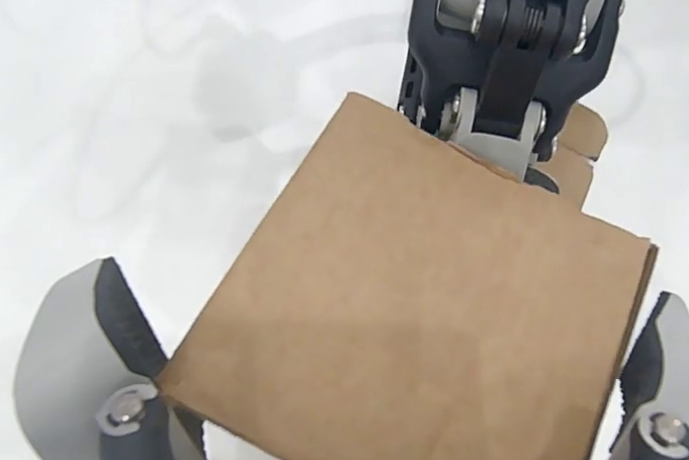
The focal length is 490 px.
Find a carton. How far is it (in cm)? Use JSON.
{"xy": [408, 430], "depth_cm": 8.9}
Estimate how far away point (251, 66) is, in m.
0.209
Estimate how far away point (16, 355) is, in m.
0.156
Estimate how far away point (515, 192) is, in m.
0.108
